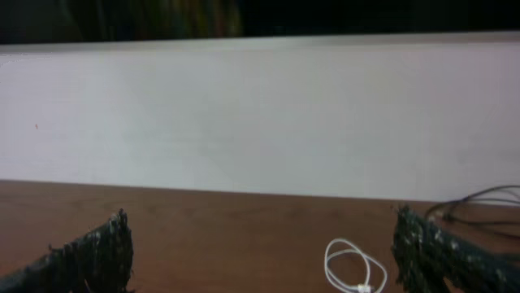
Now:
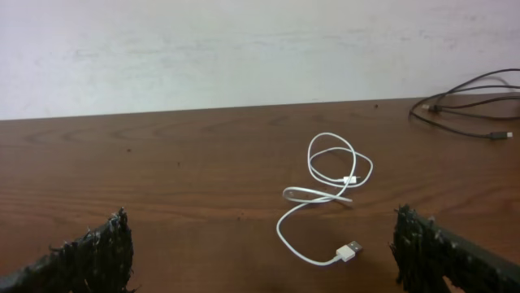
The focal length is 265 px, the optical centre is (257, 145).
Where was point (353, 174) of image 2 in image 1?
[367, 283]
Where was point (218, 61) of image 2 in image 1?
[249, 152]
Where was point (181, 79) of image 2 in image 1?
[214, 164]
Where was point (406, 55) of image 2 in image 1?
[419, 163]
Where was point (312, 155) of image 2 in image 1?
[329, 256]
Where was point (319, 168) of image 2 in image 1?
[335, 272]
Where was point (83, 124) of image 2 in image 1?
[122, 194]
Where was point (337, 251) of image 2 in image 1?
out of view
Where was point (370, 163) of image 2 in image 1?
[383, 272]
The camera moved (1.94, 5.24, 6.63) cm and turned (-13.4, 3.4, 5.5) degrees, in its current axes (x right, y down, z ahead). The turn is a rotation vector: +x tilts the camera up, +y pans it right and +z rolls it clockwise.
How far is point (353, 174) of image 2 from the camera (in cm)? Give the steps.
Match in image 1: (367, 283)
Lens distortion: small
Corrected for the turn = (367, 283) rotated by (13.4, -3.4, -5.5) degrees = (350, 201)
Shift in y = 201 − 174 = 27 px
Pixels from centre = 201 − 145 = 56 px
Depth = (focal length × move down − pixels from centre × move ahead) ÷ shift = (265 × 5.24 − 56 × 6.63) ÷ 27 = (1388.6 − 371.28) ÷ 27 = 1017.32 ÷ 27 = 37.7 cm
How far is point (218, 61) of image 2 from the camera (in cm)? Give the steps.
Match in image 1: (249, 152)
Lens distortion: small
Corrected for the turn = (249, 152) rotated by (13.4, -3.4, -5.5) degrees = (231, 91)
Shift in y = 91 − 61 = 30 px
Pixels from centre = 91 − 145 = -54 px
Depth = (focal length × move down − pixels from centre × move ahead) ÷ shift = (265 × 5.24 − (-54) × 6.63) ÷ 30 = (1388.6 − (-358.02)) ÷ 30 = 1746.62 ÷ 30 = 58.2 cm
